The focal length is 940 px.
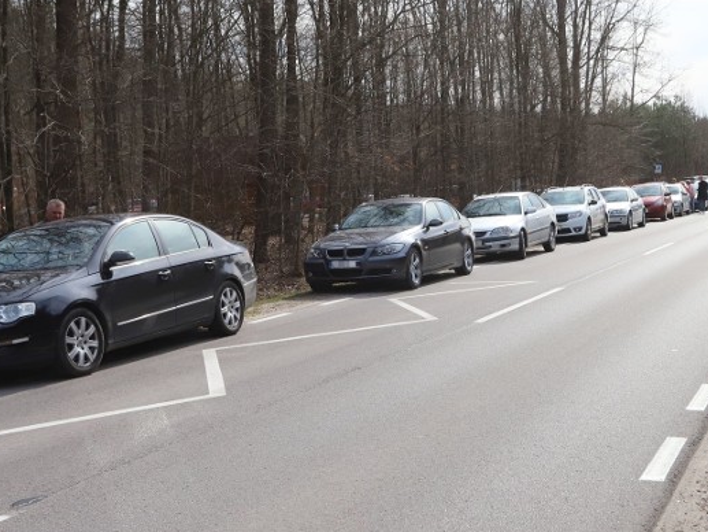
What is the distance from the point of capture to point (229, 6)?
19598mm

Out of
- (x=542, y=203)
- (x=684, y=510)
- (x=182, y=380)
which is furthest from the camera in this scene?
(x=542, y=203)

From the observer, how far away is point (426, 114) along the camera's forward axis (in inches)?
1110

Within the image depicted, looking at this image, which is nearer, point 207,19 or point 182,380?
point 182,380

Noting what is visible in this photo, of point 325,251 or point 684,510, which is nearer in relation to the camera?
point 684,510

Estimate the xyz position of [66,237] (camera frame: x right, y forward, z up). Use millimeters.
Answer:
(-3025, 10189, 301)

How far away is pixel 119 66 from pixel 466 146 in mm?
17130

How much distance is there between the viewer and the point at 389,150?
2146 centimetres

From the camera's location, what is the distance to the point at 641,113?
174ft

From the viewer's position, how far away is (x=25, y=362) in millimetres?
8861

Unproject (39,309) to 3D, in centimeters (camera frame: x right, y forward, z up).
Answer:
(-289, 894, -39)

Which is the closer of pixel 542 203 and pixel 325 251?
pixel 325 251

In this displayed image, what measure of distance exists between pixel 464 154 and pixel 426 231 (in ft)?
49.0

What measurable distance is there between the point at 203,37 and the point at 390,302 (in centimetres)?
794

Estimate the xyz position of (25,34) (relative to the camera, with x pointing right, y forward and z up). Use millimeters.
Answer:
(-5476, 16119, 3869)

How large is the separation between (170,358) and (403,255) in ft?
21.7

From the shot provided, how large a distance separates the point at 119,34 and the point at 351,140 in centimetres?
593

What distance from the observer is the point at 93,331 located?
9.56 metres

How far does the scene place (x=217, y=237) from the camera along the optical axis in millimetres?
12051

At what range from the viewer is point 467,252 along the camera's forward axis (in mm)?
19024

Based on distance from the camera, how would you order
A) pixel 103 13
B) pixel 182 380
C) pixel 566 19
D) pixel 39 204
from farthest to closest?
1. pixel 566 19
2. pixel 103 13
3. pixel 39 204
4. pixel 182 380

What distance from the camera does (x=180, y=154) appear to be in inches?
681

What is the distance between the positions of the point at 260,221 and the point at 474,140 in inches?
587
